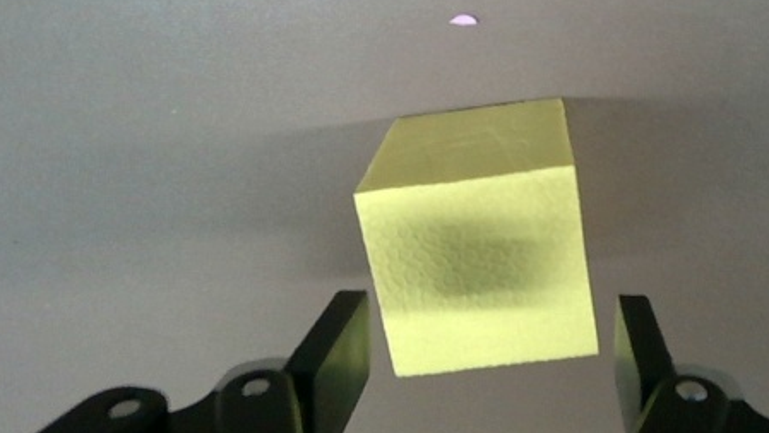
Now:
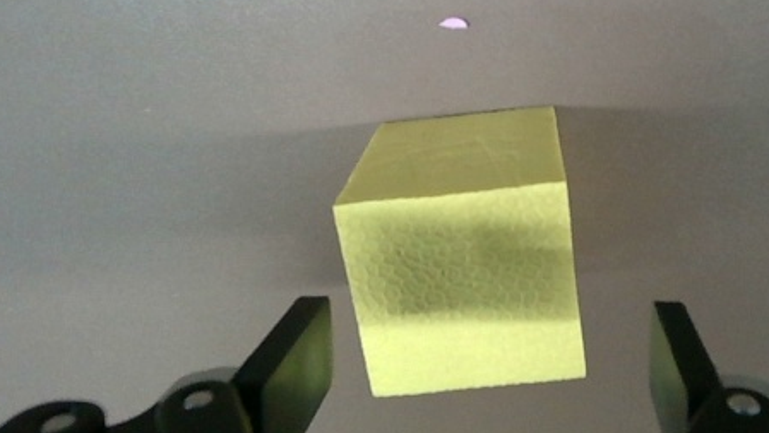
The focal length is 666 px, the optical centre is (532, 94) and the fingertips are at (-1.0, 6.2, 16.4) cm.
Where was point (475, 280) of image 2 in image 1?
[490, 262]
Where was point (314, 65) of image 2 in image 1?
[331, 64]
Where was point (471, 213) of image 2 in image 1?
[485, 197]
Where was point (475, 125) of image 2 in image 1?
[487, 117]
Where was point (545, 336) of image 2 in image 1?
[558, 315]
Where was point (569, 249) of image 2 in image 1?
[579, 232]
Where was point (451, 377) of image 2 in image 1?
[469, 356]
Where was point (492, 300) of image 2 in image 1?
[507, 281]
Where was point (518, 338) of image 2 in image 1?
[532, 317]
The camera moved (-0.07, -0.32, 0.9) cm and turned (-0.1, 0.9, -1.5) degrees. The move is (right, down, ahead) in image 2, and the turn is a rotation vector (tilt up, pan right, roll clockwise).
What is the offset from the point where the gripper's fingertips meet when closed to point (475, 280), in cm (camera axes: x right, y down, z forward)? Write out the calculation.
Same point in image 1: (490, 262)
Lens distortion: small
Corrected for the turn = (490, 262) rotated by (0.1, -0.9, 1.5) degrees = (475, 260)
Parallax in y = 260 - 280 = -20 px
Pixels from centre = 260 - 94 = 166 px
Depth = (focal length * move down - pixels from centre * move ahead) / parallax = (666 * (-0.32) - 166 * 0.9) / (-20) = (-213.12 - 149.4) / (-20) = -362.52 / (-20) = 18.1 cm
Right of the camera = (x - centre x) * depth / focal length = (475 - 532) * 18.1 / 666 = -1.5 cm
Down from the camera = (y - centre y) * depth / focal length = (280 - 94) * 18.1 / 666 = 5.1 cm
Offset = (right, down, depth) - fingertips = (-1.5, 5.1, 18.1) - (-1.0, 6.2, 16.4) = (-0.5, -1.1, 1.7) cm
Would the fingertips close on that exact spot? no
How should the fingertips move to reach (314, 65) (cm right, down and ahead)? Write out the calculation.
Same point in image 1: (331, 64)
Lens distortion: small
Corrected for the turn = (331, 64) rotated by (0.1, -0.9, 1.5) degrees = (320, 57)
Parallax in y = 57 - 65 = -8 px, too small to triangulate
Estimated depth ~ 22.3 cm
Right of the camera = (x - centre x) * depth / focal length = (314 - 532) * 22.3 / 666 = -7.3 cm
Down from the camera = (y - centre y) * depth / focal length = (65 - 94) * 22.3 / 666 = -1.0 cm
Offset = (right, down, depth) - fingertips = (-7.3, -1.0, 22.3) - (-1.0, 6.2, 16.4) = (-6.3, -7.2, 5.9) cm
Would the fingertips close on that exact spot? no
